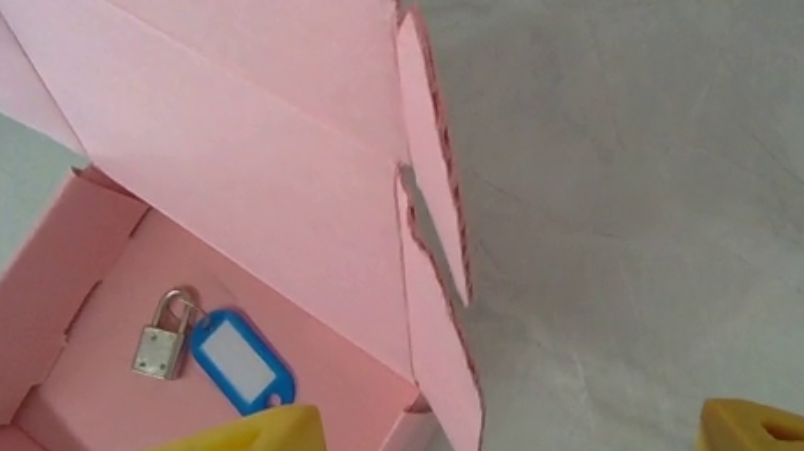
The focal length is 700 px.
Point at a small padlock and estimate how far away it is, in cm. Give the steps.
Pixel: (159, 356)
Edge pixels: (152, 376), (182, 289)
Apparent span = sqrt((182 - 152)^2 + (376 - 289)^2) = 92 px
True span: about 3.3 cm
Depth = focal length * true span / apparent span = 700 * 3.3 / 92 = 25.1 cm
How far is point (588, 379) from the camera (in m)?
0.232
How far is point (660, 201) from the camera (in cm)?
24.1
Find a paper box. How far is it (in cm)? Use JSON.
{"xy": [256, 125], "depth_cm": 14.1}
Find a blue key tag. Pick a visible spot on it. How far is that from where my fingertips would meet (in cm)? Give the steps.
Where the fingertips would meet: at (508, 443), depth: about 9.3 cm
Blue key tag: at (230, 351), depth: about 25.4 cm
Ahead = object depth - fingertip depth = 25.4 - 9.3 = 16.1 cm
Right of the fingertips: about -10.0 cm
Down from the fingertips: about 2.7 cm
Straight-line distance = sqrt(ahead^2 + right^2 + down^2) = sqrt(16.1^2 + (-10.0)^2 + 2.7^2) = 19.1 cm
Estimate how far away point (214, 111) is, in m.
0.148
